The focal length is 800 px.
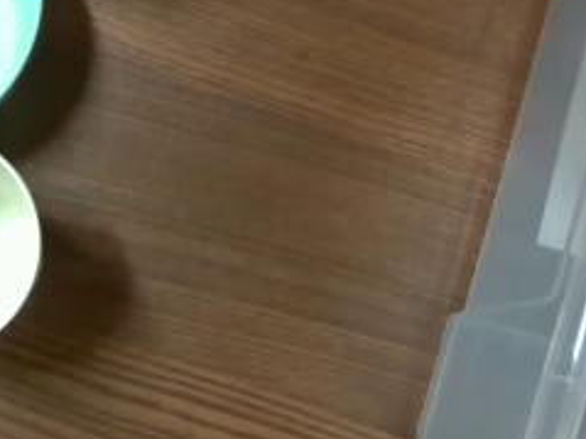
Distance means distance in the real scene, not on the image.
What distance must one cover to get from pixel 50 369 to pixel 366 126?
0.17 m

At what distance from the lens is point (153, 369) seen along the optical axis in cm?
33.8

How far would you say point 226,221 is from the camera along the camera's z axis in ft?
1.14

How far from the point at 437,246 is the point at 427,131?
0.05 meters

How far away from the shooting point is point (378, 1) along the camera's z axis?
1.207 ft

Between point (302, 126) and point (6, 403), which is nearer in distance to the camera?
point (6, 403)

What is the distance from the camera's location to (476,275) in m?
0.36

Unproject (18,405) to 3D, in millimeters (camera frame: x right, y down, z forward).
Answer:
(-117, 80, 328)

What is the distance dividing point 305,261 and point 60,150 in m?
0.12

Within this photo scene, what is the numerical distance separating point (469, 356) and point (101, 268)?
0.531 ft

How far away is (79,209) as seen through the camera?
33.9 centimetres

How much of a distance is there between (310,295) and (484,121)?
11.2cm

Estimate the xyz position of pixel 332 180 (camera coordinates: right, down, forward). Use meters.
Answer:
(0.017, -0.017, 0.358)

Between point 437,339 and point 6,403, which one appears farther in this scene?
point 437,339

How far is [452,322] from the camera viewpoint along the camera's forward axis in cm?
36.0

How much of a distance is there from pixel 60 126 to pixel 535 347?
0.21 metres

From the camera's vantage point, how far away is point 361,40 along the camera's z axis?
14.37 inches

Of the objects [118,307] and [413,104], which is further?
[413,104]

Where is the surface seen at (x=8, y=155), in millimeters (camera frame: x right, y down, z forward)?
(-122, -27, 336)

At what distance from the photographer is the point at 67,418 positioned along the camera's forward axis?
331 mm

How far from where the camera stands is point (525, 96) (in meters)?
0.37
